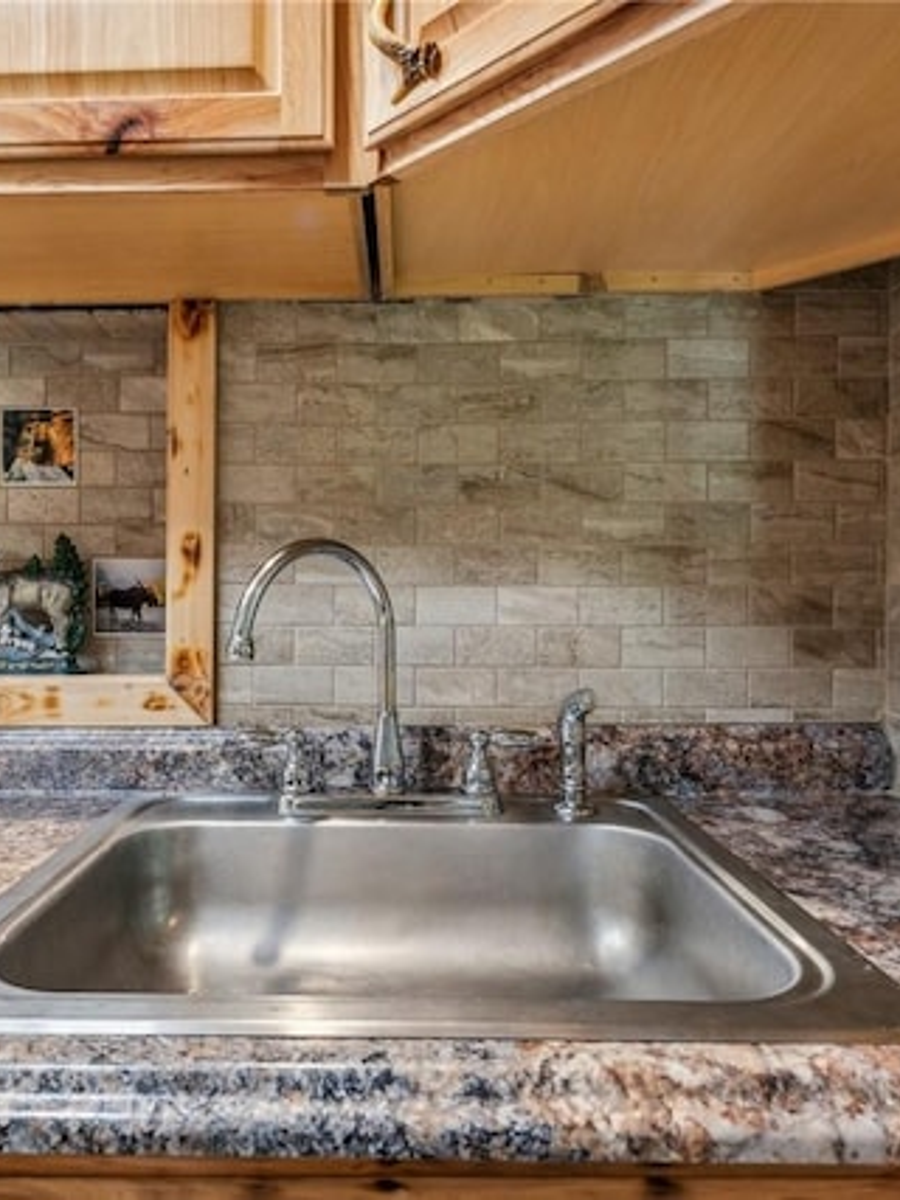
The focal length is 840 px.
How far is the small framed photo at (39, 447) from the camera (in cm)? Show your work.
Endpoints: (39, 408), (39, 486)
Physical size ≈ 12.1 cm
Apparent size = 486 − 408 = 78 px
Depth = focal length × physical size ÷ apparent size = 840 × 12.1 ÷ 78 = 130.3 cm
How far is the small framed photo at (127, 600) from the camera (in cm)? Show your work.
Endpoints: (127, 557), (127, 632)
Physical size ≈ 11.7 cm
Apparent size = 632 − 557 = 75 px
Depth = focal length × physical size ÷ apparent size = 840 × 11.7 ÷ 75 = 131.0 cm
